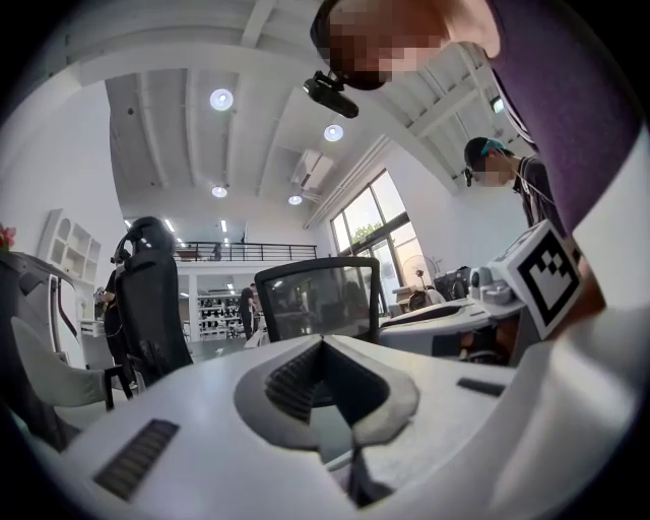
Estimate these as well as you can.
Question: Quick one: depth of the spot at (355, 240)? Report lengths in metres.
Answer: It's about 5.316 m away.

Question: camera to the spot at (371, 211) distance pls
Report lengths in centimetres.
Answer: About 464.1 cm from the camera.

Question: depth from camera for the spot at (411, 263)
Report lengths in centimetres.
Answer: That's 356.8 cm.

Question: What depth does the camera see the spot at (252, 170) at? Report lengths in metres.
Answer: It's about 4.503 m away.

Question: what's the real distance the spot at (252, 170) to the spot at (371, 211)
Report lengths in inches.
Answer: It comes to 166.6 in.

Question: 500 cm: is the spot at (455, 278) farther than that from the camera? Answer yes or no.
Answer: no

